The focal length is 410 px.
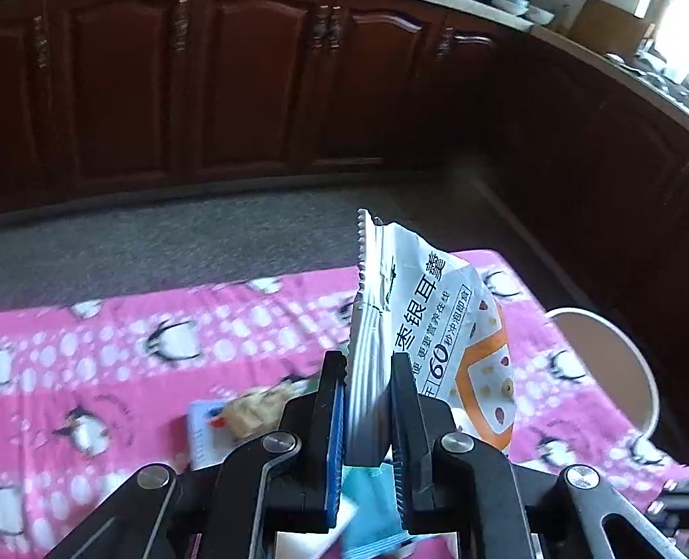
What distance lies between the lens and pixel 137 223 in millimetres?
1186

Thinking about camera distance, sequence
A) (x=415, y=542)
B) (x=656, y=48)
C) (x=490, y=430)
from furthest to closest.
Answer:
(x=656, y=48), (x=415, y=542), (x=490, y=430)

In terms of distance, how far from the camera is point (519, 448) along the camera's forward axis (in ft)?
1.100

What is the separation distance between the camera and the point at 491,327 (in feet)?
0.507

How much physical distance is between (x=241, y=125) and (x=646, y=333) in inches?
57.25

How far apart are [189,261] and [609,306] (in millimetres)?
1363

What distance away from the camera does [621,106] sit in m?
0.992

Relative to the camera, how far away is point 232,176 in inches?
51.06

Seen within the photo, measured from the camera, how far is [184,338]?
35.1cm

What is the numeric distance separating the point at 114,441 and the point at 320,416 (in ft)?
0.889

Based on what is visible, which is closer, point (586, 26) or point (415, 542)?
point (415, 542)

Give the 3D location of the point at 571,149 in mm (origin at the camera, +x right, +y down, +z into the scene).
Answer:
(790, -454, 1224)

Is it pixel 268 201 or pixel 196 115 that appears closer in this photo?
pixel 196 115

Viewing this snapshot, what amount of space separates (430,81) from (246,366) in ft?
4.224

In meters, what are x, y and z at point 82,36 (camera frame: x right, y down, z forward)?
(-0.687, -0.617, 0.755)

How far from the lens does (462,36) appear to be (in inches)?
47.18

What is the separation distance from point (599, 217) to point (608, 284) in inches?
9.11

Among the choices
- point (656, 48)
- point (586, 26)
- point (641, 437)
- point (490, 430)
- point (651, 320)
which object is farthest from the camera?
point (586, 26)

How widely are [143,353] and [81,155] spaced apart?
100.0cm

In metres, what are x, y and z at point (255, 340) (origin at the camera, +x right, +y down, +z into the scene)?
(-0.082, 0.056, 0.369)

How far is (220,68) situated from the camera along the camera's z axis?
3.305 feet

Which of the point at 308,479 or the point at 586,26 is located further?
the point at 586,26

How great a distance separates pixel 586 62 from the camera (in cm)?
106.2
